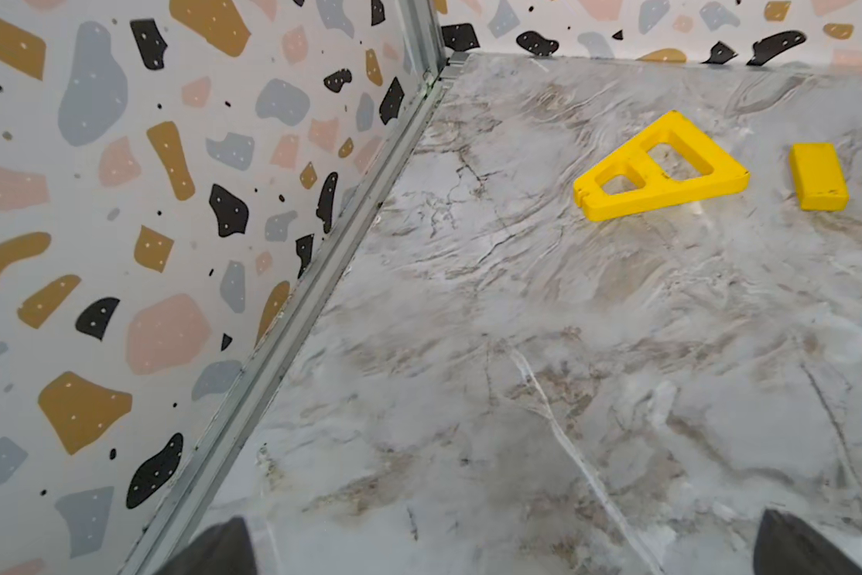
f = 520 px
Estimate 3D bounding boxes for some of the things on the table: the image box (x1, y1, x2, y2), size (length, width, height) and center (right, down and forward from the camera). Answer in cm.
yellow triangular plastic block: [573, 111, 749, 221]; [12.3, 8.7, 1.6]; [17.3, -8.2, 39.4] cm

